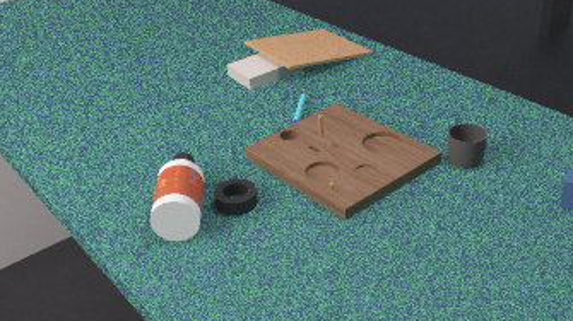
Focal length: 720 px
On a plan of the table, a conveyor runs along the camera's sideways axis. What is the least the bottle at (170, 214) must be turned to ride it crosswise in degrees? 0 deg
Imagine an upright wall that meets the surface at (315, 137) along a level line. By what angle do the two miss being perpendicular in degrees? 4 deg
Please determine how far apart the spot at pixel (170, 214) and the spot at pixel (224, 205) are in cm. 7.8 cm
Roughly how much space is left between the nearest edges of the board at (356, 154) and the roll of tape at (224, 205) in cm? 4.5 cm
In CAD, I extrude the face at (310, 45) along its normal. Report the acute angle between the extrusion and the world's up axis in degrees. 10 deg
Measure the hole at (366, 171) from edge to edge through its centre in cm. 3.0 cm
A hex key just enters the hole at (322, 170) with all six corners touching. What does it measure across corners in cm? 4.3 cm
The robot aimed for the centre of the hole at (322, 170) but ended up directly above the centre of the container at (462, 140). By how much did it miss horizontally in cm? 18.9 cm
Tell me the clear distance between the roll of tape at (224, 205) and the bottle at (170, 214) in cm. 1.4 cm
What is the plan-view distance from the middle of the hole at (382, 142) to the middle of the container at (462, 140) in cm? 10.7 cm
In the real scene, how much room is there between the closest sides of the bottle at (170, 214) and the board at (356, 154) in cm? 7.8 cm
